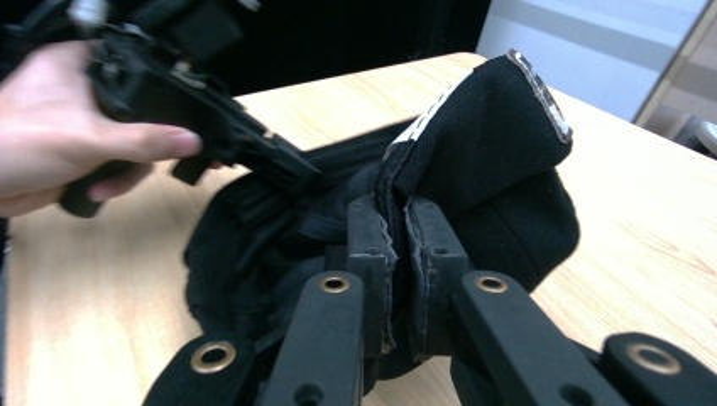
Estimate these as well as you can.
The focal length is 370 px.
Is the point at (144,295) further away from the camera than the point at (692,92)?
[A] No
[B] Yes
[A]
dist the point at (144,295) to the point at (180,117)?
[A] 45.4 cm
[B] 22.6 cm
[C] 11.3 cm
[C]
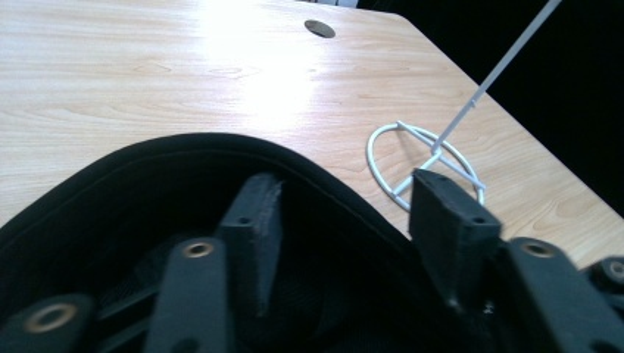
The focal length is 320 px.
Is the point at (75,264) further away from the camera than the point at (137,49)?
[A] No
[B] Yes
[A]
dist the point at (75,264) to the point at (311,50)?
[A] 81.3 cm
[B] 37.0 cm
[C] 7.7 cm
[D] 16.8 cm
[B]
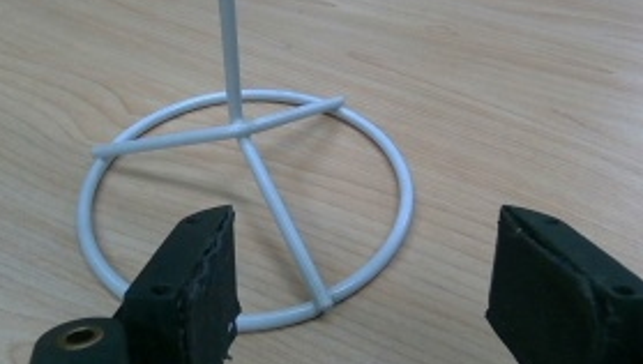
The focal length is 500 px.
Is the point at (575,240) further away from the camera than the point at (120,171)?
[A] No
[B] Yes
[A]
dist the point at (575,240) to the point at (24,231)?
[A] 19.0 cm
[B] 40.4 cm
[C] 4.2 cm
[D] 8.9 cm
[A]
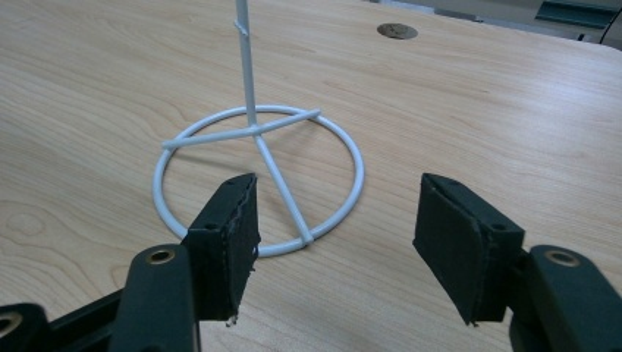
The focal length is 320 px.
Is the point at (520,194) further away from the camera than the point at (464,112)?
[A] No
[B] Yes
[A]
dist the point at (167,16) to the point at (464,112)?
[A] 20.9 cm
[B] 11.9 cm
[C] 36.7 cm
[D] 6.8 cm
[C]
